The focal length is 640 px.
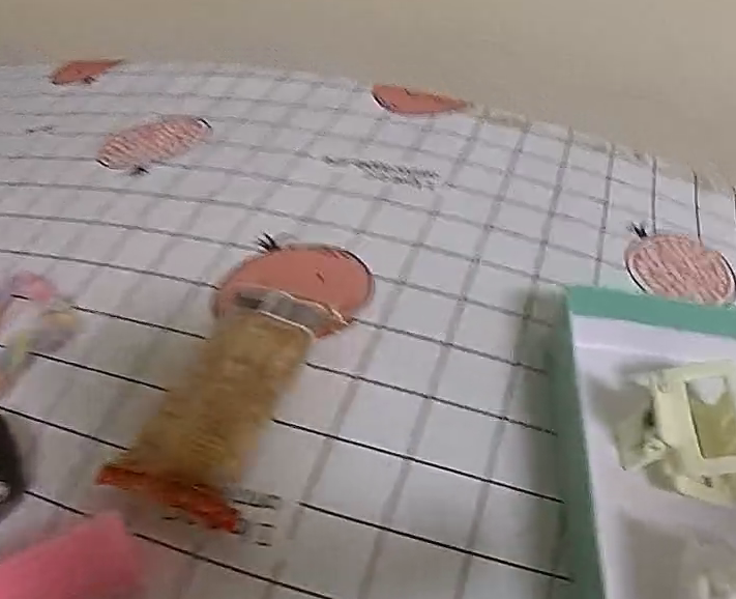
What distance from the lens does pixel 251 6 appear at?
1.485 ft

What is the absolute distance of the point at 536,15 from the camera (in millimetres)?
400

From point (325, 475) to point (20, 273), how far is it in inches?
7.12

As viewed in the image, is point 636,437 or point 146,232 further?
point 146,232

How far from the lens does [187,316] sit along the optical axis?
0.273m

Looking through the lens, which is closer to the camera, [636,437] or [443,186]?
[636,437]

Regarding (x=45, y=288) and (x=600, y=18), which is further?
(x=600, y=18)

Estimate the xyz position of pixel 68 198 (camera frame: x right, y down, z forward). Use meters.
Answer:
(-0.178, -0.069, 0.347)

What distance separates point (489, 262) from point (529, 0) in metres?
0.217

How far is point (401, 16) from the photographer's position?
42.6 centimetres

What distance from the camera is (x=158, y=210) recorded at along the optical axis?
33.1 centimetres

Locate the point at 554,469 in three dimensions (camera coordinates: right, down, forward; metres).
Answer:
(0.068, 0.062, 0.219)

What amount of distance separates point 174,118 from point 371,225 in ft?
0.604

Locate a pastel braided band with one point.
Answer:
[12, 331]

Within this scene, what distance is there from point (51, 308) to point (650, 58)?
1.259ft

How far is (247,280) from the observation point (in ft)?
0.952

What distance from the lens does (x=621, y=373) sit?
9.71 inches

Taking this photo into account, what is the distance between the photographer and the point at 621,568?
7.32 inches
